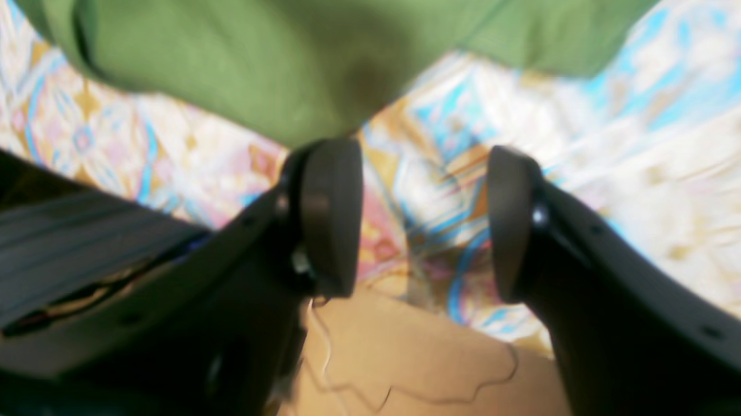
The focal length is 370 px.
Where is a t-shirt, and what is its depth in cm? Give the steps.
Position in the image: (255, 28)
Edge pixels: (59, 47), (620, 47)
Size in the image = 620 − 59 = 561 px
Physical size ≈ 22.9 cm
Depth = focal length × physical size / size in the image = 370 × 22.9 / 561 = 15.1 cm
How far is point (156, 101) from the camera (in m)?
0.18
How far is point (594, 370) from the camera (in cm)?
7.0
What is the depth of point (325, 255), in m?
0.09
